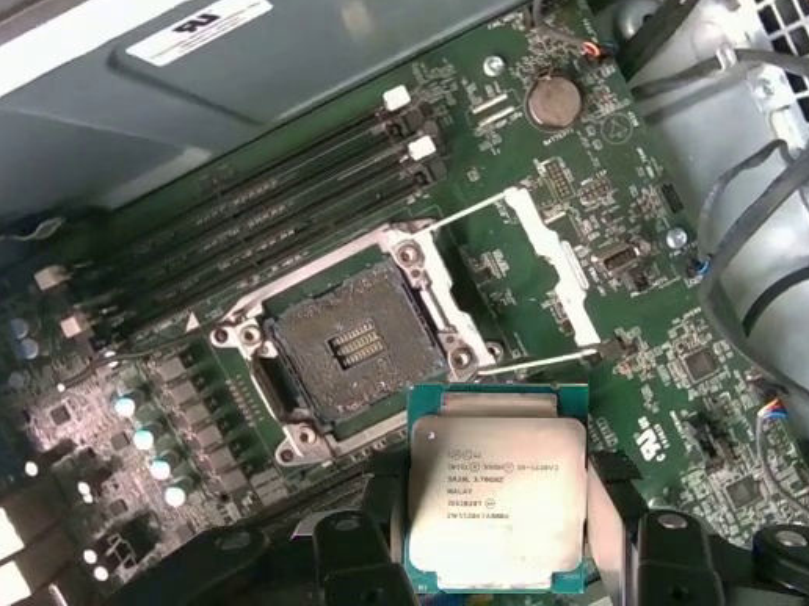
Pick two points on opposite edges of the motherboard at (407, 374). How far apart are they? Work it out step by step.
Real size ≈ 28.6 cm
Edges: (63, 526), (693, 249)
Size in pixels = √((693 − 63)² + (526 − 249)²) = 688 px
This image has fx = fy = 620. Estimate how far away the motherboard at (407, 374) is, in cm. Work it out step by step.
Distance = focal length × real size / size in pixels = 620 × 28.6 / 688 = 25.8 cm
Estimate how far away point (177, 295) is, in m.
0.251
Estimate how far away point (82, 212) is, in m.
0.244
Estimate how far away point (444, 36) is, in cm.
24.1
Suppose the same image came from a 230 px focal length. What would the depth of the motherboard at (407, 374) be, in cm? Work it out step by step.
Distance = focal length × real size / size in pixels = 230 × 28.6 / 688 = 9.6 cm
